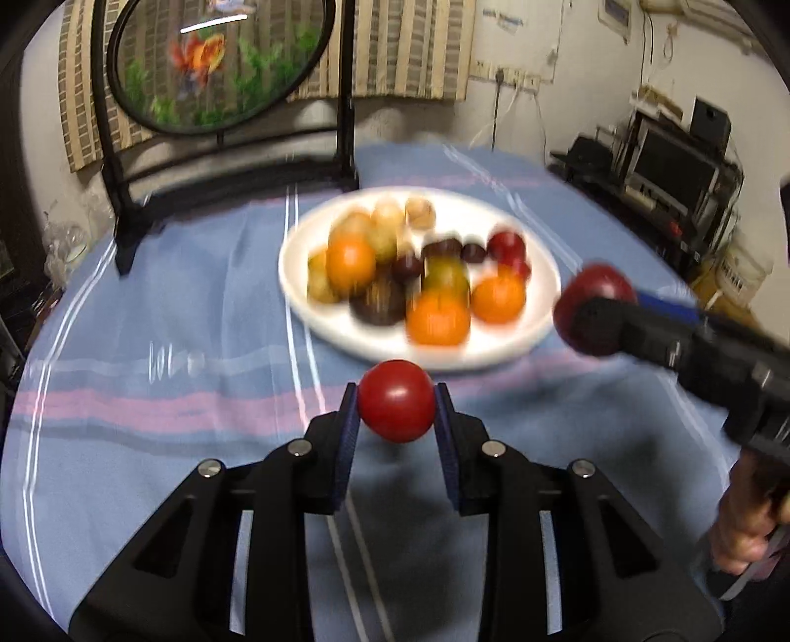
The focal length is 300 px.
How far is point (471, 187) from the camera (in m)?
0.42
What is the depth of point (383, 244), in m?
0.23
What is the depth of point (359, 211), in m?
0.30
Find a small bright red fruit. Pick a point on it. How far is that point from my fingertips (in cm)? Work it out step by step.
Where the fingertips would meet: pixel (394, 392), depth ≈ 13.1 cm
Small bright red fruit: pixel (396, 401), depth ≈ 10.4 cm
Ahead = object depth − fingertip depth = 10.4 − 13.1 = -2.7 cm
Right of the fingertips ≈ 0.1 cm
Down from the fingertips ≈ -0.4 cm
Straight-line distance = √(ahead² + right² + down²) = √((-2.7)² + 0.1² + (-0.4)²) = 2.7 cm
